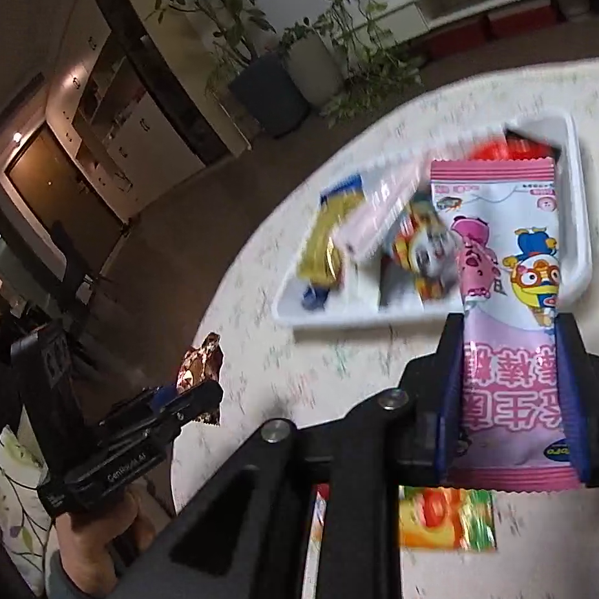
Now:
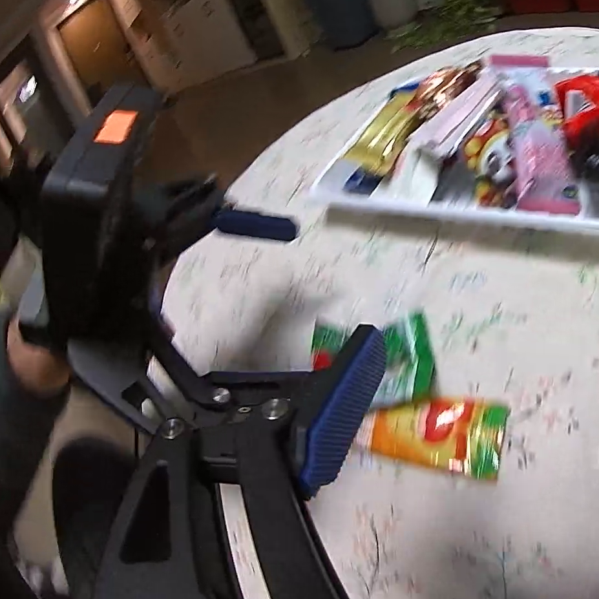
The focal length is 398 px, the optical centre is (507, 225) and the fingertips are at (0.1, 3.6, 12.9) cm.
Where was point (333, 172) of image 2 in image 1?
[287, 292]
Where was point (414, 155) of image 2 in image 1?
[352, 265]
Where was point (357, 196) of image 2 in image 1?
[314, 313]
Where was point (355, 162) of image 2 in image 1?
[304, 278]
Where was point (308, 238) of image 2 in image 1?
[283, 359]
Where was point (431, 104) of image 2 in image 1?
[355, 210]
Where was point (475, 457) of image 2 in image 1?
[473, 532]
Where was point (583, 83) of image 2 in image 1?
[490, 153]
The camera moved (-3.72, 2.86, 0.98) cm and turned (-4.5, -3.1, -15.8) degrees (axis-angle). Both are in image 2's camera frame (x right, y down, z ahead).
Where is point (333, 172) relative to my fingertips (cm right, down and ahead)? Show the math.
Same point in image 1: (287, 292)
Lens distortion: too large to triangulate
Estimated depth ≈ 32.6 cm
Right of the camera ≈ -15.4 cm
Down from the camera ≈ -4.7 cm
Offset = (right, down, depth) - fingertips = (-15.4, -4.7, 32.6) - (0.1, 3.6, 12.9) = (-15.5, -8.3, 19.7) cm
Between the fingers? no
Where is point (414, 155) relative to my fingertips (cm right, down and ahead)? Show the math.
Same point in image 1: (352, 265)
Lens distortion: too large to triangulate
Estimated depth ≈ 30.7 cm
Right of the camera ≈ -7.4 cm
Down from the camera ≈ -5.6 cm
Offset = (right, down, depth) - fingertips = (-7.4, -5.6, 30.7) - (0.1, 3.6, 12.9) = (-7.5, -9.2, 17.8) cm
Between the fingers? no
